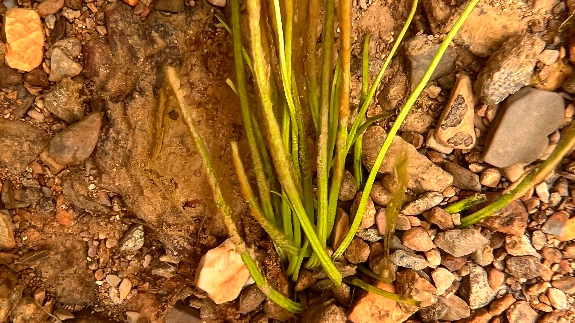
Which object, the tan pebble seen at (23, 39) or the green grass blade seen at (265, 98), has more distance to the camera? the tan pebble
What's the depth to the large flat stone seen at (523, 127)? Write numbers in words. twelve centimetres
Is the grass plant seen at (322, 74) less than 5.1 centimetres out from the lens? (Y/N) N
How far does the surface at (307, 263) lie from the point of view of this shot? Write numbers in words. thirteen centimetres
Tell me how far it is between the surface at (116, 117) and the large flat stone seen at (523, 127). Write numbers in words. ten centimetres
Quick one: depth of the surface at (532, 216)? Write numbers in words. twelve centimetres
